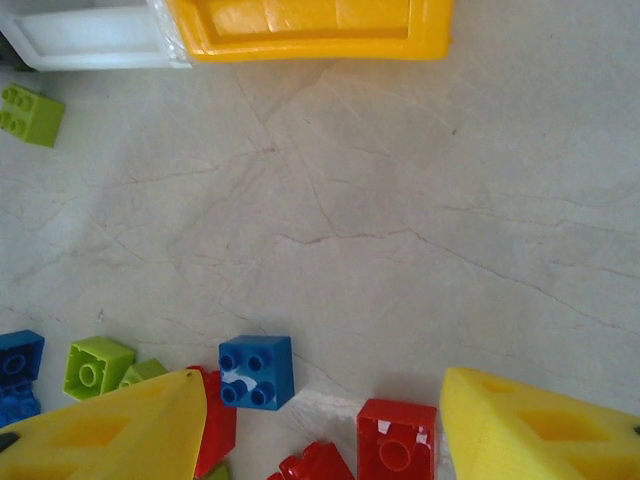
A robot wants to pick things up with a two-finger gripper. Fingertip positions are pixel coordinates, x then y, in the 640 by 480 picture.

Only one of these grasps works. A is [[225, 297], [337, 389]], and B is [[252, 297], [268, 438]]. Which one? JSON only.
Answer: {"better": "B", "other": "slips"}

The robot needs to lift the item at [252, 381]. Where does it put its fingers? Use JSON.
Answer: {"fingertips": [[210, 322], [317, 417]]}

